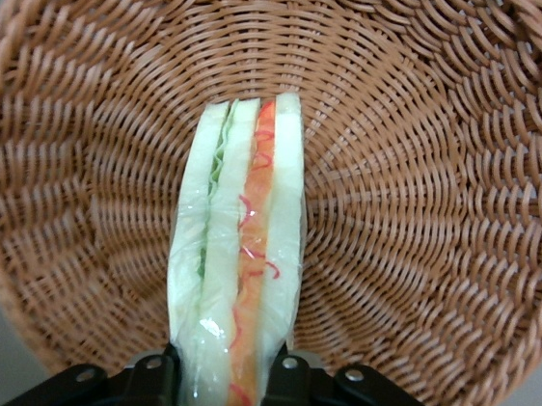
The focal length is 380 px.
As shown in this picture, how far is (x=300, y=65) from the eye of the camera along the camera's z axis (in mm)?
197

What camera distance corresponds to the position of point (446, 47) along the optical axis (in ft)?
0.589

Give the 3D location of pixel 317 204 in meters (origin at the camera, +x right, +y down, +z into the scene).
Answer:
(0.026, 0.001, 0.210)

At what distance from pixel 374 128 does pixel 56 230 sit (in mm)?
187

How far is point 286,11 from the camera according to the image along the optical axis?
0.191m

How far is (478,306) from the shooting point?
19.5 cm

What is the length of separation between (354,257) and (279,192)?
86 millimetres

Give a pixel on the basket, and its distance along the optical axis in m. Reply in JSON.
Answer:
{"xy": [432, 171], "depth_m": 0.202}

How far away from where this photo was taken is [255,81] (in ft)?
0.661

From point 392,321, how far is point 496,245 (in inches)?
2.83

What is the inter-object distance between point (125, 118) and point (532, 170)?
20.6cm

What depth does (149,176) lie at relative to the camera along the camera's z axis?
21.4cm

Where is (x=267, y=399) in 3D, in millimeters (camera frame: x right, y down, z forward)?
(-1, 49, 91)

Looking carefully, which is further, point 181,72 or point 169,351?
point 181,72

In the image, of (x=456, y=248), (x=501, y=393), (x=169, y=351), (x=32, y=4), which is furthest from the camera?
(x=456, y=248)

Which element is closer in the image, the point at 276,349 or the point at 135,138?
the point at 276,349

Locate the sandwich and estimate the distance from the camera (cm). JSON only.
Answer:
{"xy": [239, 266], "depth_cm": 13.6}

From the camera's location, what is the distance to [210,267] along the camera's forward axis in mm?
135

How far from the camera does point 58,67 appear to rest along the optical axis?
0.594 feet
